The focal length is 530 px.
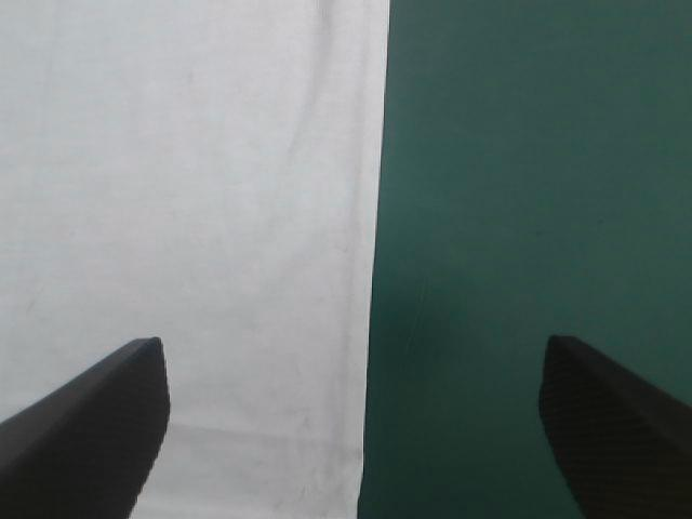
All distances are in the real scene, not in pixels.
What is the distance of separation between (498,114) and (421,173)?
45 mm

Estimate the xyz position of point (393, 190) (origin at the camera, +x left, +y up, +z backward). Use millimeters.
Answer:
(-22, 20, -247)

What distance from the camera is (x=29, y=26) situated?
0.25 metres

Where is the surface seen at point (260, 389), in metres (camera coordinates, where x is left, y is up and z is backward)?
(0.039, -0.071, -0.244)

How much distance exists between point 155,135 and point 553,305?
0.20 meters

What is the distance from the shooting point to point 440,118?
0.25 m

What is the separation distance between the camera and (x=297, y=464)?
243mm

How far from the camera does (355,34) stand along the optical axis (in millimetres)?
251

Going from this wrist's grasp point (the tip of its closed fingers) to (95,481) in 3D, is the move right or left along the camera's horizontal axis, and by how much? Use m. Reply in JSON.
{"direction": "left", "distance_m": 0.044}

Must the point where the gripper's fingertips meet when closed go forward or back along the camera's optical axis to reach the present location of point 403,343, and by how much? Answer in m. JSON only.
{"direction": "forward", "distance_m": 0.122}

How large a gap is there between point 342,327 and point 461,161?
0.309ft

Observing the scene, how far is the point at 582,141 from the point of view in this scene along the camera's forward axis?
0.812 feet

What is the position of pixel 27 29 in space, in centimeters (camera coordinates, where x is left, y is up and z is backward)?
(14.9, 9.6, -25.3)

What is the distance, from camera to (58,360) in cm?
24.6

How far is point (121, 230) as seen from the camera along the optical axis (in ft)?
0.82

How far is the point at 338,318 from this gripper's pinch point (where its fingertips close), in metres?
0.12

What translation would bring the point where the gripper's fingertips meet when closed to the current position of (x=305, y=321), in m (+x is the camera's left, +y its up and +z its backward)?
(0.020, -0.008, -0.123)

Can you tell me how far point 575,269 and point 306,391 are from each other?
0.14 m

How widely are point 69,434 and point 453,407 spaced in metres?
0.19

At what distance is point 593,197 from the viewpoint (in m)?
0.25

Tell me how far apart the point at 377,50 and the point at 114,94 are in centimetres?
12.5

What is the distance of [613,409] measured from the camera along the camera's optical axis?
0.304 ft
